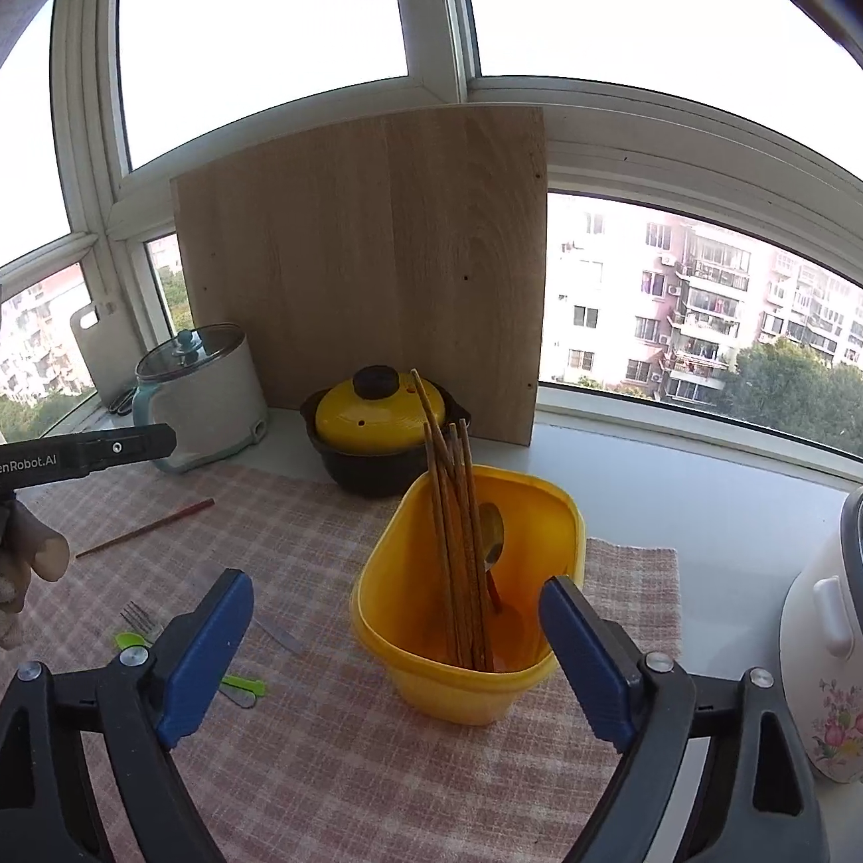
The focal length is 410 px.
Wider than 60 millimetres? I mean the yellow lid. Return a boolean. true
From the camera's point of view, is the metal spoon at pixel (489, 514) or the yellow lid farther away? yellow lid
